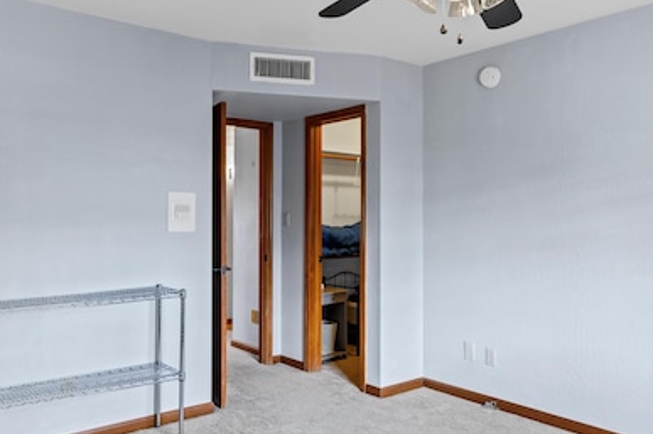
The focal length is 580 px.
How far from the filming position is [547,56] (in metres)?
3.52

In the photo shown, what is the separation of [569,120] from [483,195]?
2.37 ft

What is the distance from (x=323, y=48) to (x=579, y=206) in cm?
186

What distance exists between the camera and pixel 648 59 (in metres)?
3.08

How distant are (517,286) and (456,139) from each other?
109cm

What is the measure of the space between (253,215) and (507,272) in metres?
2.32

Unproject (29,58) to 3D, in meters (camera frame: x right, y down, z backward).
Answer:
(-1.53, -0.81, -2.96)

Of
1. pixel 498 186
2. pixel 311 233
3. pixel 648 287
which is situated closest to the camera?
pixel 648 287

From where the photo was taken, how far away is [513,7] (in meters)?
2.11

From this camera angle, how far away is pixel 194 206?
356 centimetres

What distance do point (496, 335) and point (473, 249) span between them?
588 millimetres

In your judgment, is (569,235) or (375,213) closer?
(569,235)

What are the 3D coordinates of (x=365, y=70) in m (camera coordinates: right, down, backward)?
(0.26, -1.00, -3.96)

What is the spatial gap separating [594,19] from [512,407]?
2.37 metres

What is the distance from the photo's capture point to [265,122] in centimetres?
490

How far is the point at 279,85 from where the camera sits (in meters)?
3.76

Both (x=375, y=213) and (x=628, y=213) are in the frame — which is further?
(x=375, y=213)

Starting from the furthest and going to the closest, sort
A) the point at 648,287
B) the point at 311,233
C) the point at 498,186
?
the point at 311,233
the point at 498,186
the point at 648,287

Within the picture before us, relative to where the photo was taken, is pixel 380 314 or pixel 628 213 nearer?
pixel 628 213

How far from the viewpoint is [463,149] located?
3.99 m

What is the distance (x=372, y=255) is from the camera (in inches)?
160

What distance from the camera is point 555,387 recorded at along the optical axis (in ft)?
11.3

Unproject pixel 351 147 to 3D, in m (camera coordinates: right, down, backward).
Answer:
(0.26, -0.72, -6.05)
